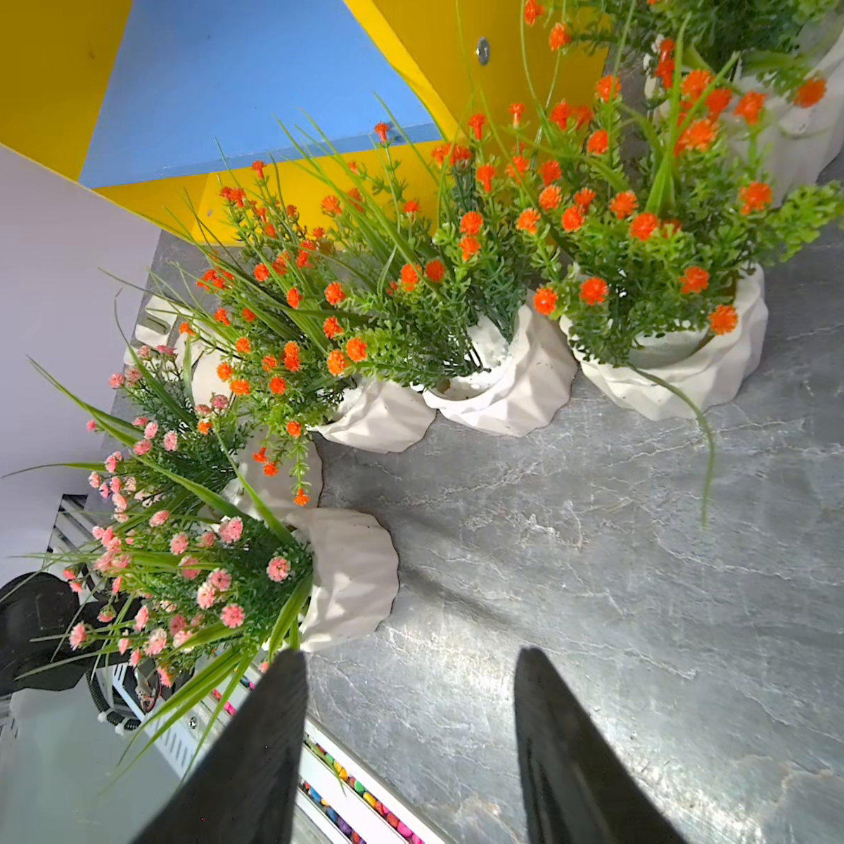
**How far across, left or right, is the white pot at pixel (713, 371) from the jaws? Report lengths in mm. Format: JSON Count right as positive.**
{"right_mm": 135}

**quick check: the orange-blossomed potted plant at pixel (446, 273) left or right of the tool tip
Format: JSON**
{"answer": "right"}

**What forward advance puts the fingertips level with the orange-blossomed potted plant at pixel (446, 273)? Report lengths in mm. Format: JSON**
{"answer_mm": 140}

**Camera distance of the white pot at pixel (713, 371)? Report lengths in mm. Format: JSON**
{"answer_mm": 210}

